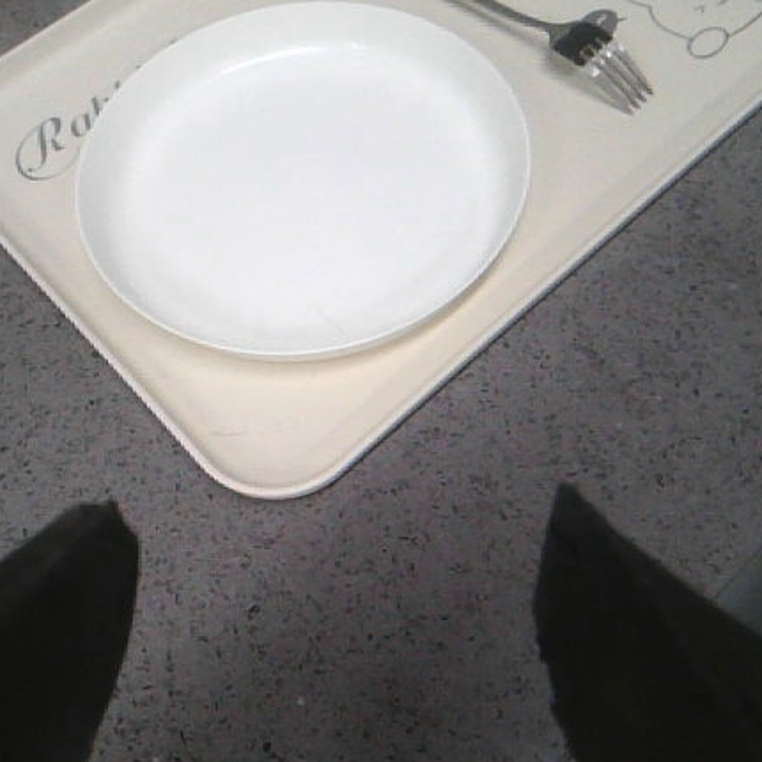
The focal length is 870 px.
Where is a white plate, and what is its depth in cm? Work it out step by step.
Location: (305, 174)
Edge pixels: (78, 180), (527, 180)
Size in the image = 527 - 78 = 449 px
True size ~ 18.2 cm
Depth = focal length * true size / size in the image = 870 * 18.2 / 449 = 35.3 cm
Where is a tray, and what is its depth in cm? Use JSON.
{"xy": [273, 427], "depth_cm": 31.6}
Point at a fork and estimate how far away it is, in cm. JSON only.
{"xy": [580, 41], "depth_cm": 37.6}
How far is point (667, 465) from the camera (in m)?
0.296
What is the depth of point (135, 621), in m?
0.288
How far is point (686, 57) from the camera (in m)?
0.382
